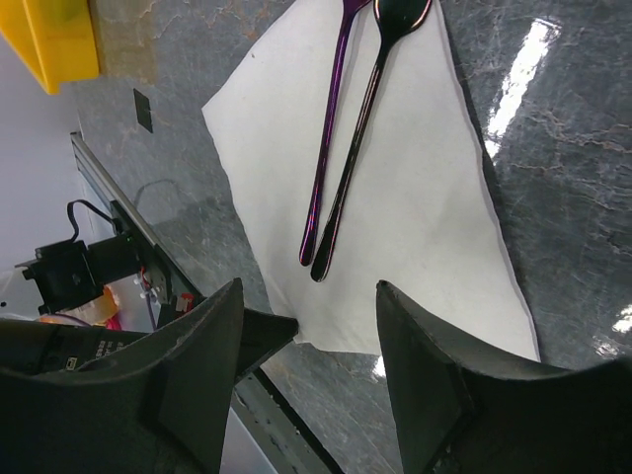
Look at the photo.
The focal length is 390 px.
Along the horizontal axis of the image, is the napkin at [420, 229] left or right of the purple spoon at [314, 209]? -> right
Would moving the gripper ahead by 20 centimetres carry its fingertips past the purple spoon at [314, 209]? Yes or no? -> yes
